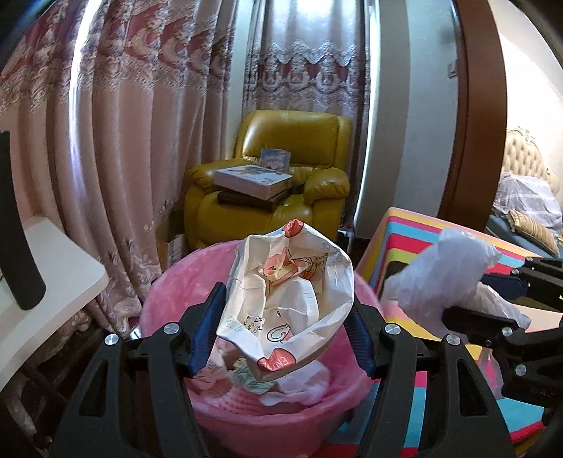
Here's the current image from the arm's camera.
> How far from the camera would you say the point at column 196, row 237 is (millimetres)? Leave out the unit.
1101
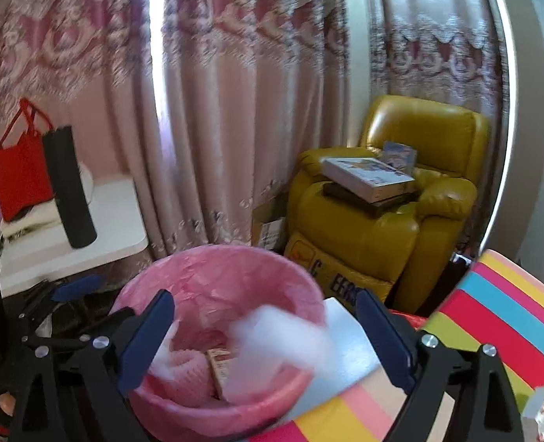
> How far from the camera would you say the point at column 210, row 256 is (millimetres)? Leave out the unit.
319
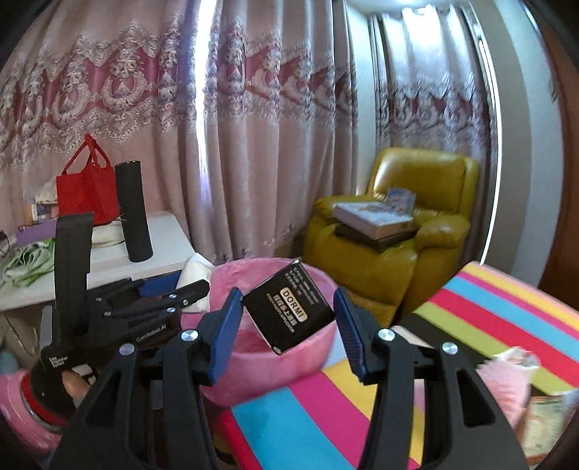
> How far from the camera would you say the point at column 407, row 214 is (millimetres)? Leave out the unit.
1196
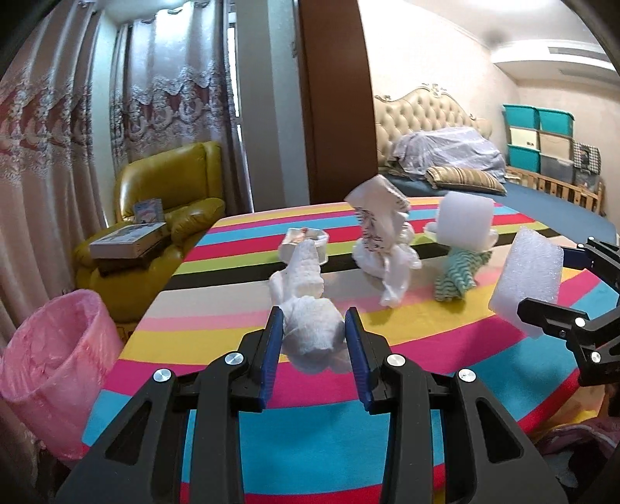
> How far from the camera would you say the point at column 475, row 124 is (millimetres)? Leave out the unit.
1999
